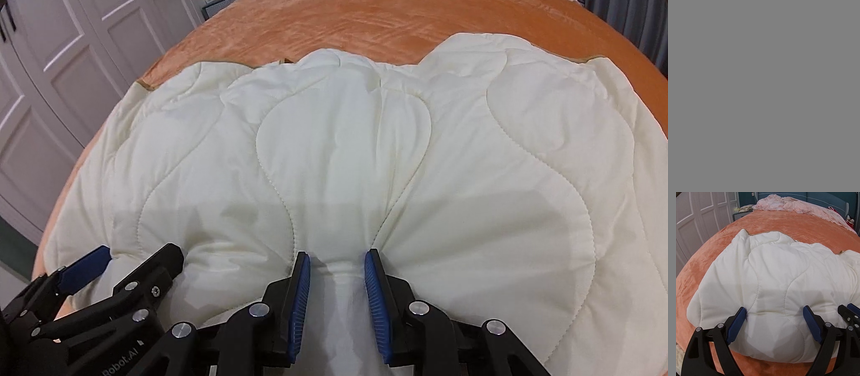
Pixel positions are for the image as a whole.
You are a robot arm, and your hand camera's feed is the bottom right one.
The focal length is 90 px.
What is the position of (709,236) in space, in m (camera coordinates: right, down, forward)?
(-0.858, -0.673, 0.913)

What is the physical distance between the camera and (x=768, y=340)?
0.264ft

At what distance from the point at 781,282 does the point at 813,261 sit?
0.222 ft

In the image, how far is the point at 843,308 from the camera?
0.090 m

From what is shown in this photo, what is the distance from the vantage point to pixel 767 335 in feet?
0.272

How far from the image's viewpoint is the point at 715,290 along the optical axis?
4.14 inches

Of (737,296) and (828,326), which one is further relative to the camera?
(737,296)

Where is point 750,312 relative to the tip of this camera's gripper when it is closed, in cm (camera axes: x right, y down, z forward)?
(-3.1, -0.1, -3.0)

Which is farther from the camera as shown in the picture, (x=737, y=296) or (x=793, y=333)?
(x=737, y=296)

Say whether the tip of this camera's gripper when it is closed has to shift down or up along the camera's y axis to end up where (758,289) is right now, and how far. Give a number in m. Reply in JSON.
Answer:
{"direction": "up", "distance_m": 0.028}

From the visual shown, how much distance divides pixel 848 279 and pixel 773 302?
0.152 meters

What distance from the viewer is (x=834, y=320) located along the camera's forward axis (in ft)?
0.275

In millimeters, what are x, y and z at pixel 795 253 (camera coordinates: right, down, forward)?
(43, -50, 130)

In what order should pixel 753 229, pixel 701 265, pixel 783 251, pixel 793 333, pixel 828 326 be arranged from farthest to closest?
pixel 753 229 > pixel 701 265 > pixel 783 251 > pixel 793 333 > pixel 828 326

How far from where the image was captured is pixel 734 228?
1.357 ft

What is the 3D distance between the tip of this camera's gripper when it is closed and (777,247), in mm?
97

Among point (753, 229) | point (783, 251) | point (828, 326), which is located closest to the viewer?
point (828, 326)

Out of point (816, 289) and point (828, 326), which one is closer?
point (828, 326)

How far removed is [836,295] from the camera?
10.0cm

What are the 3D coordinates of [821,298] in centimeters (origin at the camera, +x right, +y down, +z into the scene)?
(7.1, 2.0, 9.8)

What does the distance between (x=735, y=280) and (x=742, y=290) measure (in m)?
0.018

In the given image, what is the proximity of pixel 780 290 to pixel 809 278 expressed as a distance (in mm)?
44

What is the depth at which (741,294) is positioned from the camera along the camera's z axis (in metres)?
0.108

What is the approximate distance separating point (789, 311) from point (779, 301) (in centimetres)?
1.7

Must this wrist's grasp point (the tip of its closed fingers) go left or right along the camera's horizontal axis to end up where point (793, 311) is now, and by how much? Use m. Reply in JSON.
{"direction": "right", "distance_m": 0.021}

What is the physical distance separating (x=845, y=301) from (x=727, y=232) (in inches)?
21.31

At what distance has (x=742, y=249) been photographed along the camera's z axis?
0.415ft
